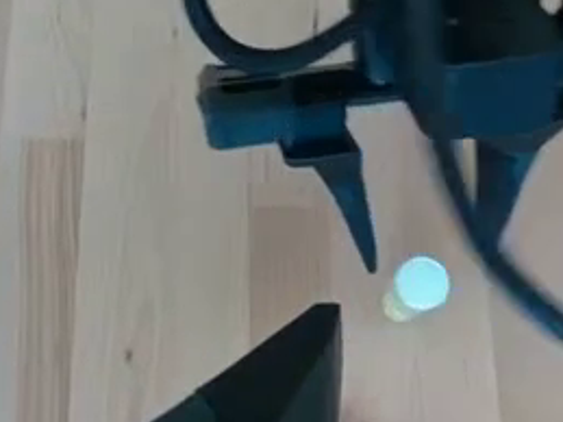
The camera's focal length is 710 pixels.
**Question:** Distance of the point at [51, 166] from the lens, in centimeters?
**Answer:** 43.3

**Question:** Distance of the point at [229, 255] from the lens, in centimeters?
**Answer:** 41.9

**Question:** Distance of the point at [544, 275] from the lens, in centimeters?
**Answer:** 42.0

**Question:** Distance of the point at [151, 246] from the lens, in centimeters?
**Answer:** 42.0

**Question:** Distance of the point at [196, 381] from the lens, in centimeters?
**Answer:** 39.7

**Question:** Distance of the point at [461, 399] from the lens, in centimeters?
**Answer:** 39.6

